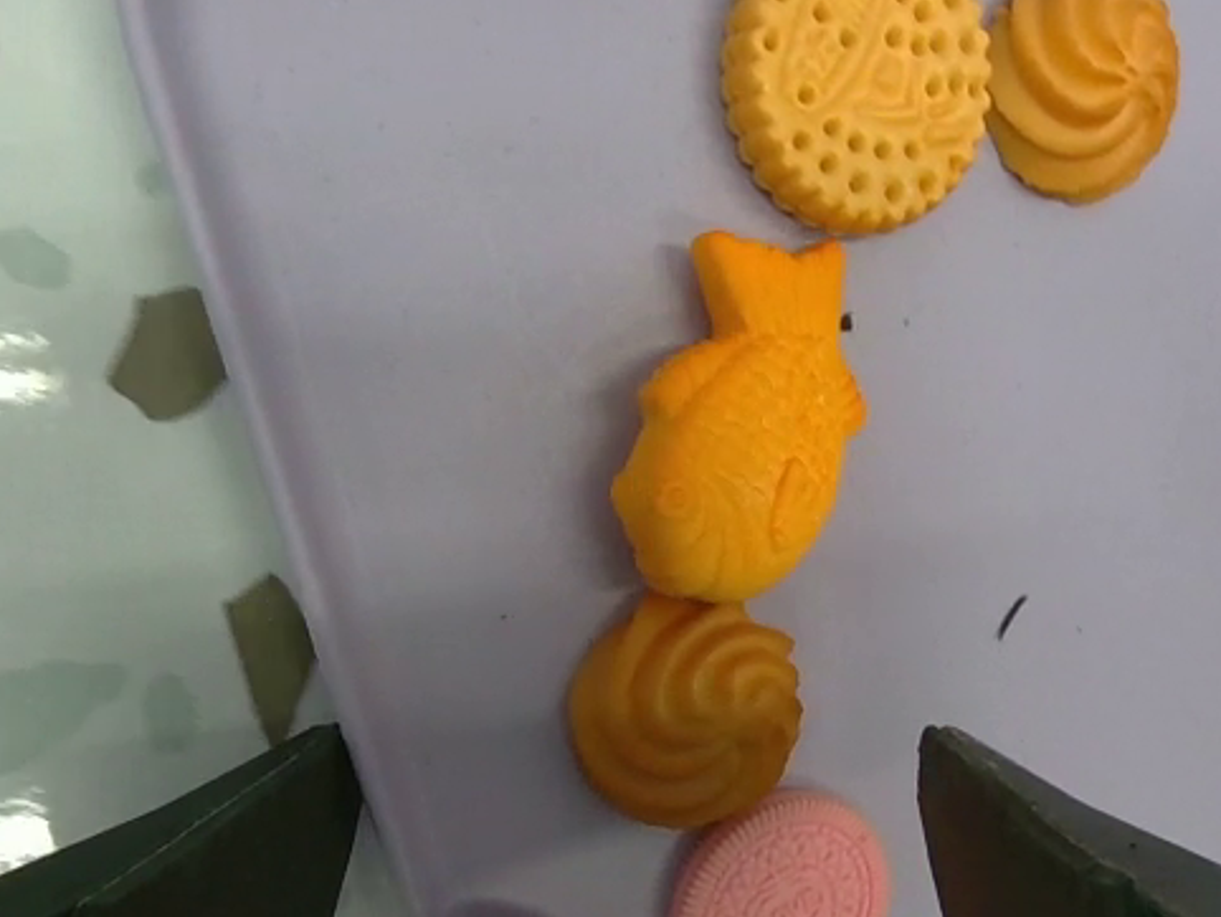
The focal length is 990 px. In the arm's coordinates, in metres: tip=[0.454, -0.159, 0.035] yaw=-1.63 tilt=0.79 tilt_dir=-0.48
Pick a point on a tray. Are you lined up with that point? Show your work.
Tray: at (452, 178)
Where the gripper would land if lowered straight down: (617, 734)
Gap right in the image ≈ -0.023 m
Gap up in the image ≈ 0.083 m
Image right, in the arm's axes = (cos(yaw), sin(yaw)) = (cos(-1.63), sin(-1.63)) = (-0.059, -0.998)
Image up, in the arm's axes = (-sin(yaw), cos(yaw)) = (0.998, -0.059)
Move = gap right · image right + gap up · image up = -0.023 · (-0.059, -0.998) + 0.083 · (0.998, -0.059) = (0.084, 0.018) m
Goal = tip + move = (0.454, -0.159) + (0.084, 0.018) = (0.538, -0.141) m
Length of the move = √(0.084² + 0.018²) = 0.086 m
Lined up (within 0.02 m)? 0.086 ≥ 0.02, so no
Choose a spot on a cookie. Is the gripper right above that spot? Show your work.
Cookie: at (857, 69)
Where the gripper would land if lowered straight down: (617, 734)
Gap right in the image ≈ 0.040 m
Gap up in the image ≈ 0.106 m
Image right, in the arm's axes = (cos(yaw), sin(yaw)) = (cos(-1.63), sin(-1.63)) = (-0.059, -0.998)
Image up, in the arm's axes = (-sin(yaw), cos(yaw)) = (0.998, -0.059)
Move = gap right · image right + gap up · image up = 0.040 · (-0.059, -0.998) + 0.106 · (0.998, -0.059) = (0.103, -0.046) m
Goal = tip + move = (0.454, -0.159) + (0.103, -0.046) = (0.557, -0.205) m
Length of the move = √(0.103² + (-0.046)²) = 0.113 m
Lined up (within 0.02 m)? 0.113 ≥ 0.02, so no
